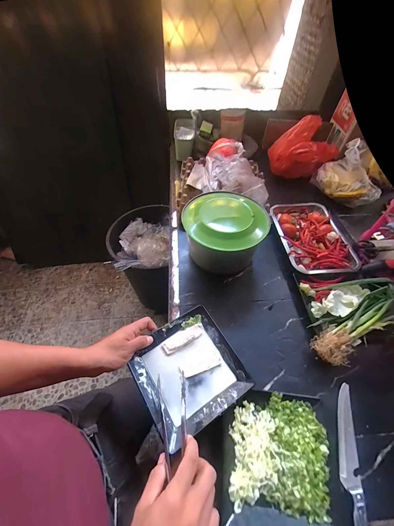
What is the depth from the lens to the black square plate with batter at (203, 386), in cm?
44.0
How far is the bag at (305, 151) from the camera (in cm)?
92.1
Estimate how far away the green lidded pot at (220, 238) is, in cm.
63.1
